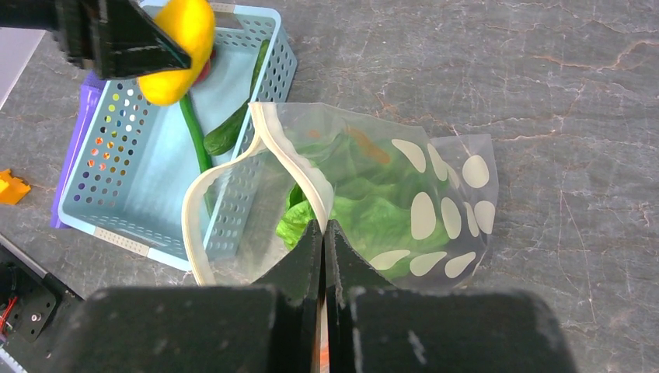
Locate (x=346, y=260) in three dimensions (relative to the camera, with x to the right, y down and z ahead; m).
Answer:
(0.005, 0.021, 0.097)

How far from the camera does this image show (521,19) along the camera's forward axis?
1.262 feet

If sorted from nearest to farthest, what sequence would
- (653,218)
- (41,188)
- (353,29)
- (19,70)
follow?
(653,218), (353,29), (41,188), (19,70)

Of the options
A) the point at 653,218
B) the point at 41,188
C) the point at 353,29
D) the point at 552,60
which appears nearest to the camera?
the point at 653,218

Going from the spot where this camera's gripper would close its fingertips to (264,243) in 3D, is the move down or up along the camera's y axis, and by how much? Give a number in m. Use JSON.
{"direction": "down", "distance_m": 0.051}

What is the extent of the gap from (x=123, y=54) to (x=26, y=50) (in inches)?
19.50

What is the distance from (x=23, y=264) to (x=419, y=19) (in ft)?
2.13

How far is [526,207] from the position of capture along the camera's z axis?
1.134ft

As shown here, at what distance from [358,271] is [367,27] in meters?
0.41

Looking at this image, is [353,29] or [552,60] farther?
[353,29]

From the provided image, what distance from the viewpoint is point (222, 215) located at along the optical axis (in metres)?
0.35

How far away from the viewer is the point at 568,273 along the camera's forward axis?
325mm

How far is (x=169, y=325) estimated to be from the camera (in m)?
0.03

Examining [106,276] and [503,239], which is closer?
[503,239]

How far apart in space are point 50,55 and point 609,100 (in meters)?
0.81

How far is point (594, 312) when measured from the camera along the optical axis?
1.031 ft

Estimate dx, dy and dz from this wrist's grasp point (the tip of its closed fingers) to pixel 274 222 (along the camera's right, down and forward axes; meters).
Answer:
(-0.063, 0.026, 0.259)

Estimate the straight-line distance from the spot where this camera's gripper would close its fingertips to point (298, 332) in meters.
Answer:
0.10

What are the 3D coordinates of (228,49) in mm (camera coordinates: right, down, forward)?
(-139, -195, 471)

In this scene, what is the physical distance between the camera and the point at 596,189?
1.093 feet

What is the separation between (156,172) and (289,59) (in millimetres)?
242

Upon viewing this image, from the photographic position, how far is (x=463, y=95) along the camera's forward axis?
0.38 m

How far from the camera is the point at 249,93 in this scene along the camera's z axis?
45.2 centimetres

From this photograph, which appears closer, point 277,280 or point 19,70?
point 277,280

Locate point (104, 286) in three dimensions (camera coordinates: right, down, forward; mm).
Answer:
(-305, 135, 455)

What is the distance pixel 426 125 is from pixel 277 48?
18.9cm

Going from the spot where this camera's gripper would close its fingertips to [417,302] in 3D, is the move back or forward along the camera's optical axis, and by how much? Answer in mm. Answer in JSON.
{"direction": "back", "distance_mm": 116}
